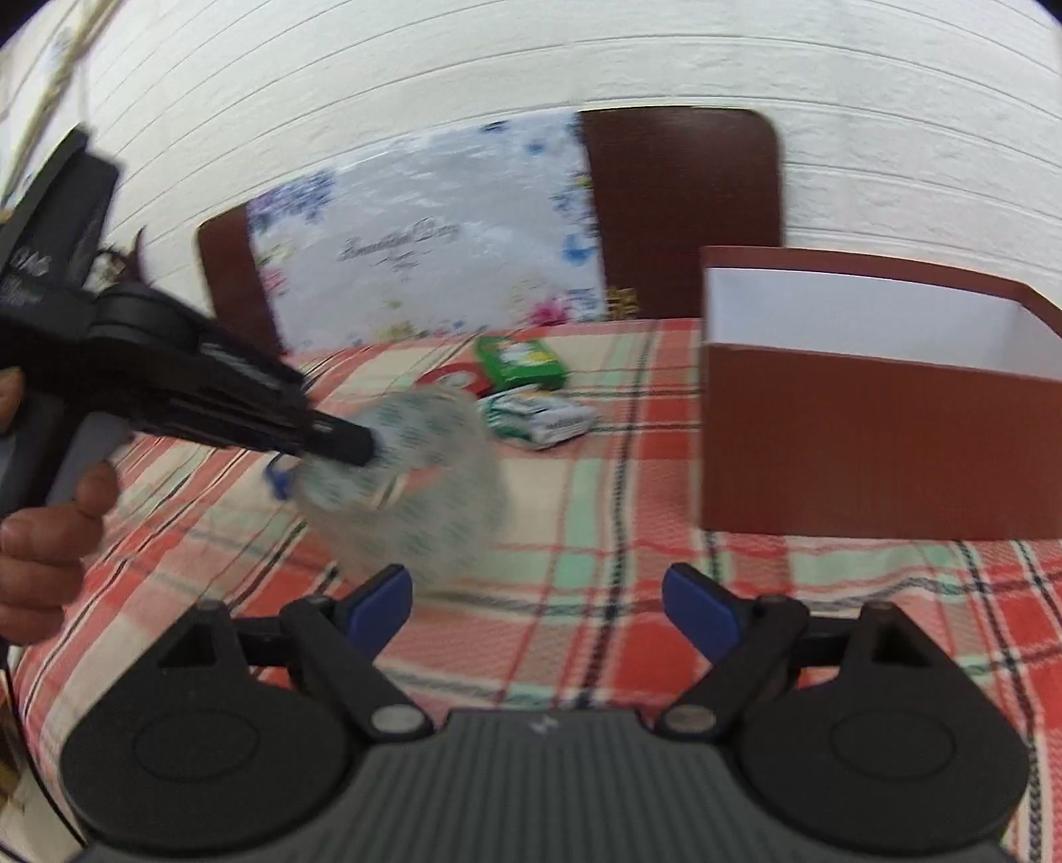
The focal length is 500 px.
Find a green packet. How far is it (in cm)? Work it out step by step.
Position in the image: (514, 360)
Edge pixels: (480, 363), (561, 363)
Size in the image = 561 - 480 = 81 px
Physical size ≈ 6.3 cm
Distance = focal length · physical size / size in the image = 500 · 6.3 / 81 = 38.9 cm
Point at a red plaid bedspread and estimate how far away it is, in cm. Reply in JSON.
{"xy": [558, 619], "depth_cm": 20.0}
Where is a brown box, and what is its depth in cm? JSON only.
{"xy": [875, 397], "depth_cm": 16.0}
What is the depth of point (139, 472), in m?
0.386
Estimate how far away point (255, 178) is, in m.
0.517
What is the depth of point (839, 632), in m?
0.077
